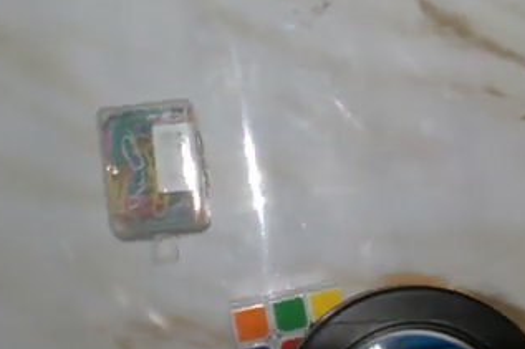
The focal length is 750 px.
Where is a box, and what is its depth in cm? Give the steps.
Position in the image: (153, 167)
Endpoints: (147, 103), (162, 236)
Span in pixels = sqrt((162 - 147)^2 + (236 - 103)^2) = 134 px
Real span: about 7.2 cm
Distance from the camera = focal length * real span / span in pixels = 750 * 7.2 / 134 = 40.3 cm
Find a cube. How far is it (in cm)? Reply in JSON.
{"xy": [279, 333], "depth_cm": 35.9}
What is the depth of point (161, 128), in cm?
39.9
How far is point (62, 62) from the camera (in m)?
0.405
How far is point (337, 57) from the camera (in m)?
0.410
